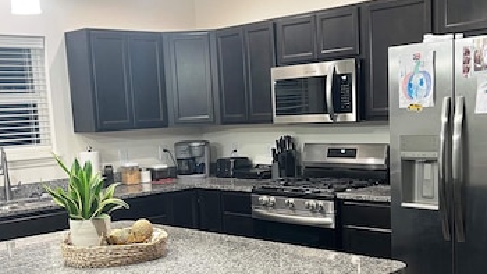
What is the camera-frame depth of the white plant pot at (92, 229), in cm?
262.9
